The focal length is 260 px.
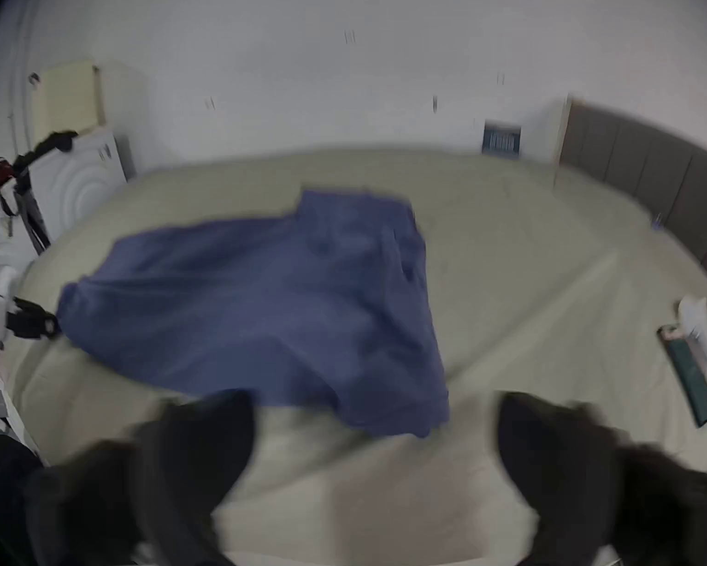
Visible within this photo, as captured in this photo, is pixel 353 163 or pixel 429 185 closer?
pixel 429 185

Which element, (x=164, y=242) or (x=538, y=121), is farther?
(x=538, y=121)

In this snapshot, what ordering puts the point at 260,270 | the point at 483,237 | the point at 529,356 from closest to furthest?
the point at 529,356 → the point at 260,270 → the point at 483,237

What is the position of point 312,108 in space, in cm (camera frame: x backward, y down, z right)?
(-89.2, -69.4, -18.1)

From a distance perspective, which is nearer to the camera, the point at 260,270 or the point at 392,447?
the point at 392,447

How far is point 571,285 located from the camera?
0.269 meters

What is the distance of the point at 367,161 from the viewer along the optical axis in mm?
717

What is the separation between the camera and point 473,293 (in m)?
0.279

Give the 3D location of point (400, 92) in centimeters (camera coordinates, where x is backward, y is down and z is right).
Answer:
(-82.5, -73.8, 16.5)

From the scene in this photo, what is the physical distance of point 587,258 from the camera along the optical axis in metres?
0.306

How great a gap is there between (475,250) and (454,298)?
0.110 m

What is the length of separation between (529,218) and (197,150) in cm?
135.2

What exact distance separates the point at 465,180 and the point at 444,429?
1.872 ft

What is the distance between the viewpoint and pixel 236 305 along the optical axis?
267 mm

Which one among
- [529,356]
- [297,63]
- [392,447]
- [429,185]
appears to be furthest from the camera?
[297,63]

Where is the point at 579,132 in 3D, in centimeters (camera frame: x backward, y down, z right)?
(-62.8, -57.8, 84.8)

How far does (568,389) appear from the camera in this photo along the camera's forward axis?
175 mm

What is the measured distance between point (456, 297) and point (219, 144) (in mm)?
1219

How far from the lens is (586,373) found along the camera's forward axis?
0.180 m

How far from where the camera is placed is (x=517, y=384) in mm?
190

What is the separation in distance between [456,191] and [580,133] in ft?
2.419

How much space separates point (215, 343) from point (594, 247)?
575mm

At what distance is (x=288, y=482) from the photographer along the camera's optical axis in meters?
0.151
